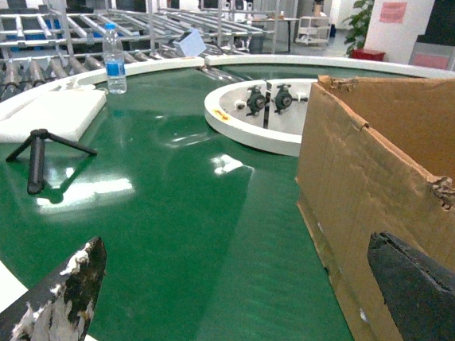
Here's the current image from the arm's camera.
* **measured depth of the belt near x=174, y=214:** 50cm
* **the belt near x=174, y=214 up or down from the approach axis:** down
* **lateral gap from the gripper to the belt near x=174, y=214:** left 7cm
